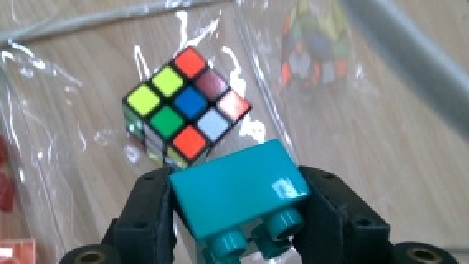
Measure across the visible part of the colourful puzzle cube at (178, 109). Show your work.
Actual size ≈ 5.2 cm
Edges: (150, 81), (213, 144)
Size in the image = √((213 − 150)² + (144 − 81)²) = 89 px
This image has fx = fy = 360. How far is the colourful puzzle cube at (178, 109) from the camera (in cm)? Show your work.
Distance = focal length × actual size ÷ size in the image = 360 × 5.2 ÷ 89 = 21.0 cm
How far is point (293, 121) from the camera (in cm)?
28.8
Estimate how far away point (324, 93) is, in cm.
30.0
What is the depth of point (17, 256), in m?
0.21
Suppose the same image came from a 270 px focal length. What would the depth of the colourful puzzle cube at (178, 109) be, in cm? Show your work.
Distance = focal length × actual size ÷ size in the image = 270 × 5.2 ÷ 89 = 15.8 cm
